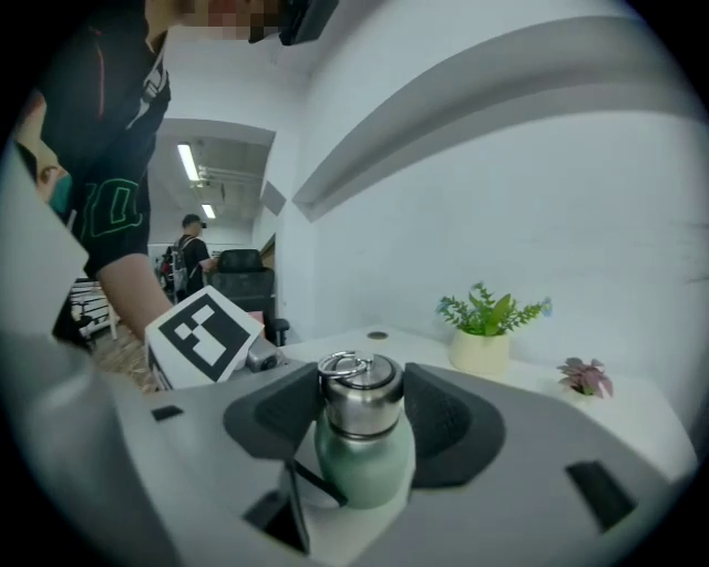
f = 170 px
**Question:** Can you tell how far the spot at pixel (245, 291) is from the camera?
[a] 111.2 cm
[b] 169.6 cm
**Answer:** [a] 111.2 cm

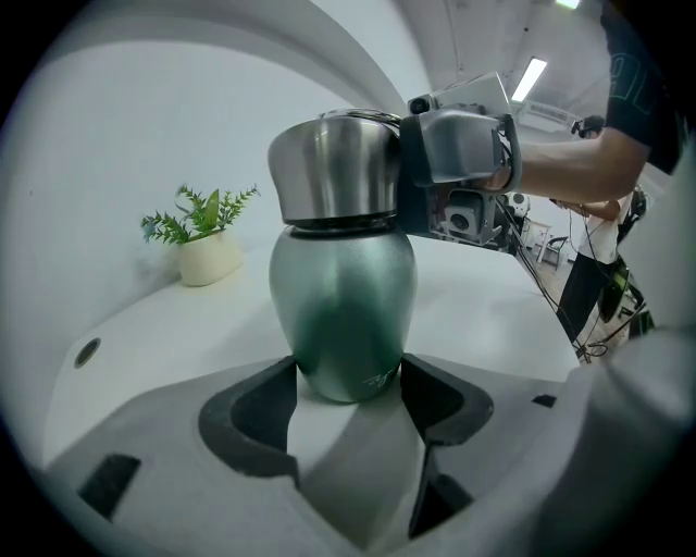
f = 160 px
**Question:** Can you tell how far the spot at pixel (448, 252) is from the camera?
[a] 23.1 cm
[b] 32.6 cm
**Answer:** [b] 32.6 cm

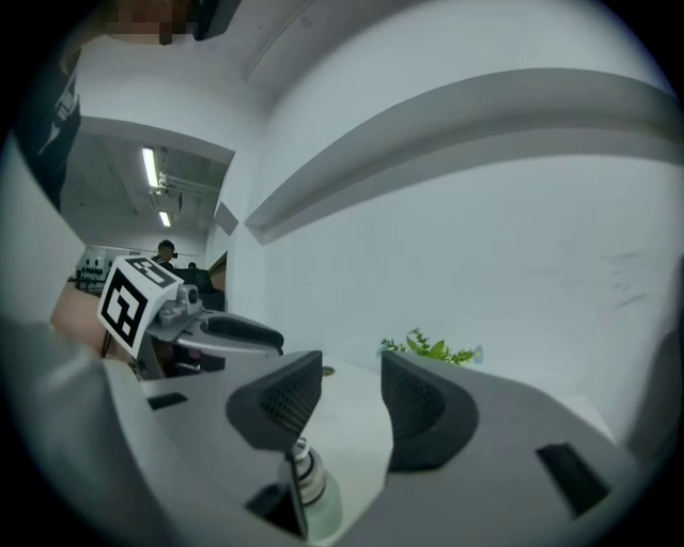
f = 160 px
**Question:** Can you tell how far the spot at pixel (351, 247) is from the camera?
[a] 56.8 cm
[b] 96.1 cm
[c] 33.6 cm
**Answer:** [a] 56.8 cm

